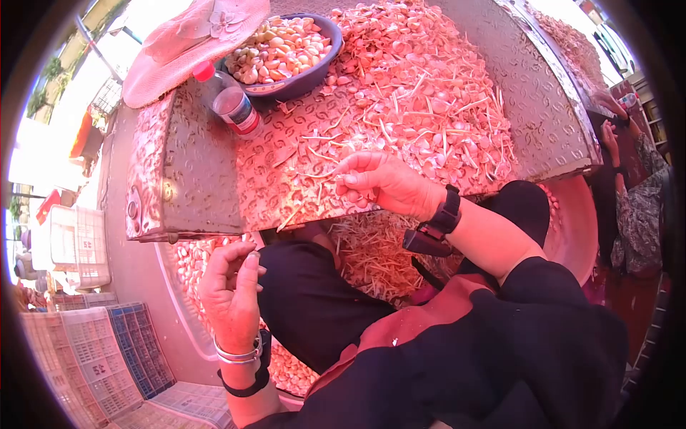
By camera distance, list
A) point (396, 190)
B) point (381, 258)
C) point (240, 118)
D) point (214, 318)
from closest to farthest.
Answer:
point (214, 318), point (396, 190), point (240, 118), point (381, 258)

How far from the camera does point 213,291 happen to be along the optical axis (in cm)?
17.7

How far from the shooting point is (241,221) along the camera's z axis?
1.388 ft

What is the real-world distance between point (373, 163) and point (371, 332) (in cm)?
23.9

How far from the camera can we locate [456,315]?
254mm

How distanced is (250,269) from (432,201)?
0.232m

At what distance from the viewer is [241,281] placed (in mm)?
197

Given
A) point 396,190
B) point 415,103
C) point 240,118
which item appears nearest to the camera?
point 396,190

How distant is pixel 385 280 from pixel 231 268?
566mm

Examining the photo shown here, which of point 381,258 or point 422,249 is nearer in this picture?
point 422,249

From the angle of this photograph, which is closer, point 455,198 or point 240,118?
point 455,198

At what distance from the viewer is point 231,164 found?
0.414 m

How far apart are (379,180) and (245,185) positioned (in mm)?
300

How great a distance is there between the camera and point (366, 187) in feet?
0.904

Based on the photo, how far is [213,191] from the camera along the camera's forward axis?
33.6cm

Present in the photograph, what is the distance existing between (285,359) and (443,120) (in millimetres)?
873

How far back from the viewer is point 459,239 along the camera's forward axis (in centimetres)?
27.3

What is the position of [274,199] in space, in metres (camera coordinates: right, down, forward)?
(-0.132, -0.047, 0.423)

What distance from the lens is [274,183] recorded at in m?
0.428

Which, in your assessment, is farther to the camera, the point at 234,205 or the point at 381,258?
the point at 381,258

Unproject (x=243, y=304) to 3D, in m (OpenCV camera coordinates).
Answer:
(-0.093, 0.078, 0.185)

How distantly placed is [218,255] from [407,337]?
10.51 inches

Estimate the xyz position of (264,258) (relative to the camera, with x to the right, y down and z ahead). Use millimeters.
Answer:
(-126, 58, 342)
